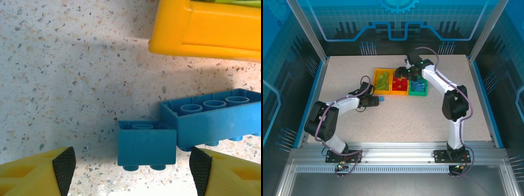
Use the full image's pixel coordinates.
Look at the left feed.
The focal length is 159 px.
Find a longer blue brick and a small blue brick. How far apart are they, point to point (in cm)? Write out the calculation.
Longer blue brick: pixel (211, 120), depth ≈ 8.8 cm
Small blue brick: pixel (147, 148), depth ≈ 8.4 cm
Gap across the image ≈ 3.9 cm
Depth gap = 8.8 − 8.4 = 0.4 cm
Total distance = √(gap across the image² + depth gap²) = √(3.9² + 0.4²) = 3.9 cm
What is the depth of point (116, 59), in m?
0.114
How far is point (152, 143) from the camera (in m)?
0.085
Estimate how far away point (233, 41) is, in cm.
8.3
